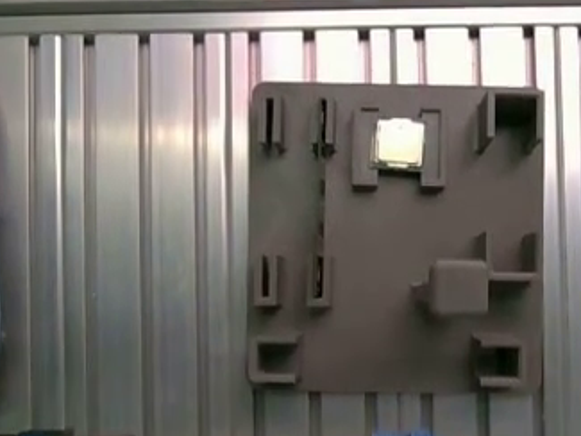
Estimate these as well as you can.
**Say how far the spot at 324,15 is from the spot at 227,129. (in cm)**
11 cm

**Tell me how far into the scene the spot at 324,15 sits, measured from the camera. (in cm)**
53 cm

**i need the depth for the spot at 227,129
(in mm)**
525 mm

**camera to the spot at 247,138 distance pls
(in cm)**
52 cm

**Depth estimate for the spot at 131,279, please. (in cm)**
52 cm

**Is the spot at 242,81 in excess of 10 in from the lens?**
Yep

